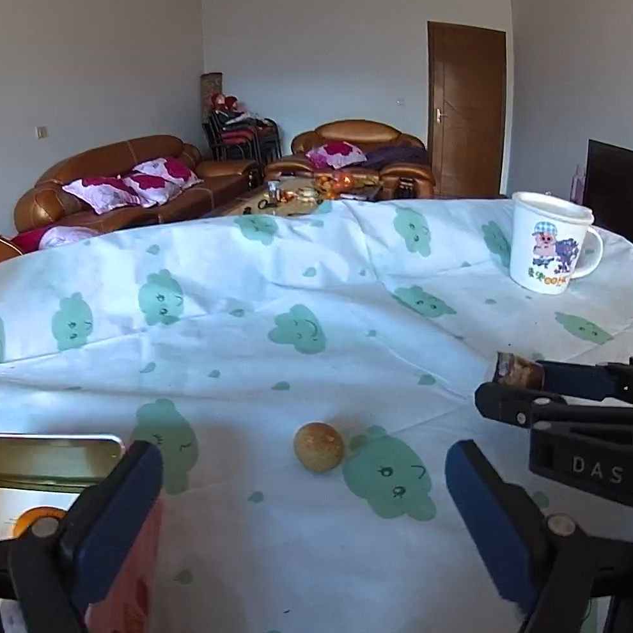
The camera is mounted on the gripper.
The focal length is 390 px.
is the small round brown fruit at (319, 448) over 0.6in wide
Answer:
yes
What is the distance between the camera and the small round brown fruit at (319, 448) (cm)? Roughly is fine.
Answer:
The depth is 19cm.
